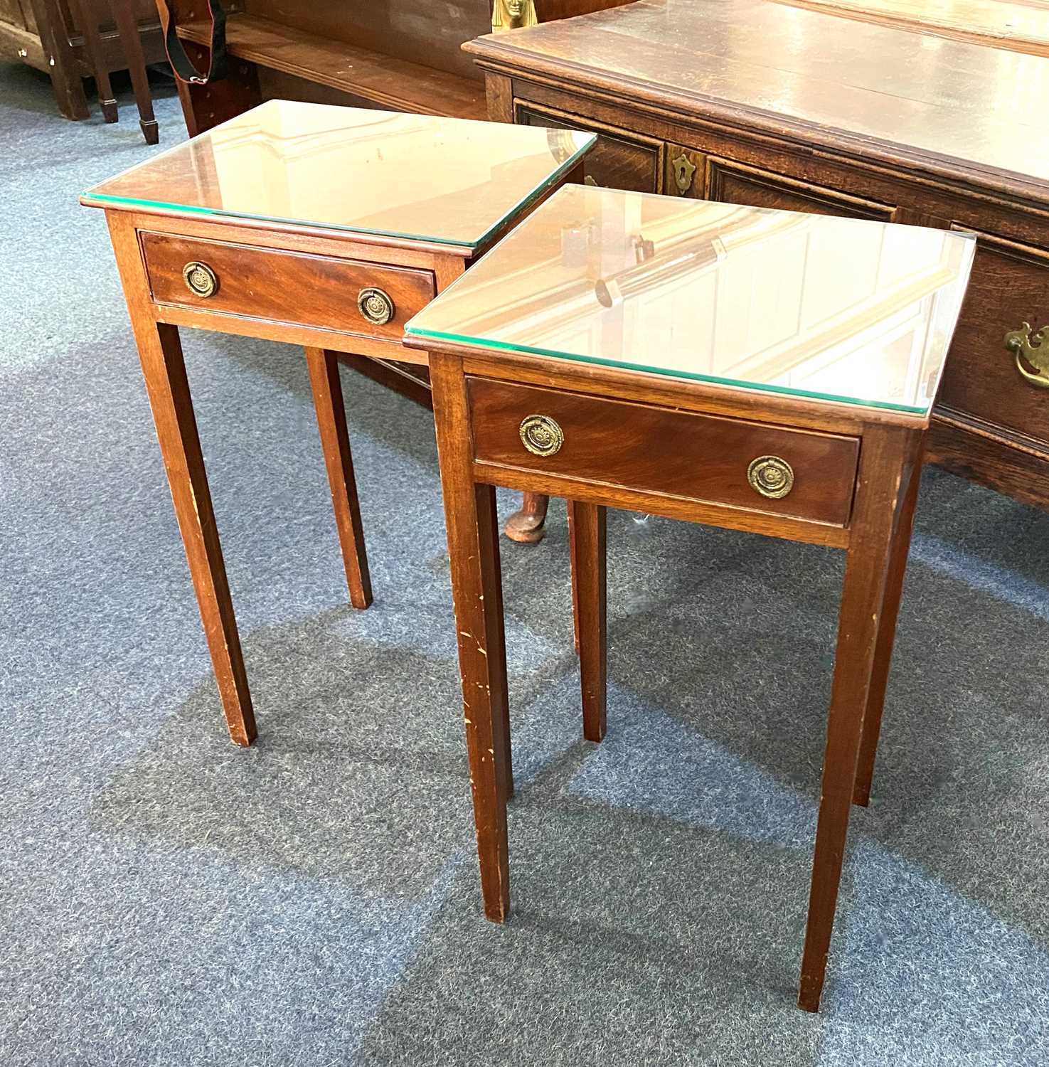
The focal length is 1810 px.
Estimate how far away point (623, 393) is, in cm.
163.8
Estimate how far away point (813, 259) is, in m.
1.756
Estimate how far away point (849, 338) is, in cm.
162.7
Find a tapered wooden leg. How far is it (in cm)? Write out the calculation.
Pixel: (854, 683)
Edges: (807, 1007), (888, 427)
Apparent size = √((888 - 807)² + (1007 - 427)²) = 586 px
True size ≈ 54.7 cm
Distance = focal length · true size / apparent size = 1810 · 54.7 / 586 = 169.0 cm
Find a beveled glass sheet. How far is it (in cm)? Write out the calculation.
Pixel: (717, 296)
Edges: (422, 309), (956, 314)
Apparent size = √((956 - 422)² + (314 - 309)²) = 534 px
True size ≈ 50.5 cm
Distance = focal length · true size / apparent size = 1810 · 50.5 / 534 = 171.2 cm
